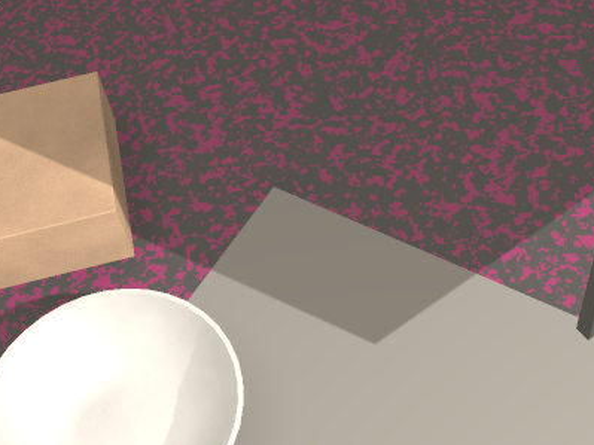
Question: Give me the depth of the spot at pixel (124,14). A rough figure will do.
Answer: 78 cm.

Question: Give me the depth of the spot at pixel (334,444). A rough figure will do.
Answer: 55 cm.

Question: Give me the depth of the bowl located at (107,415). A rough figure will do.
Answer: 57 cm.

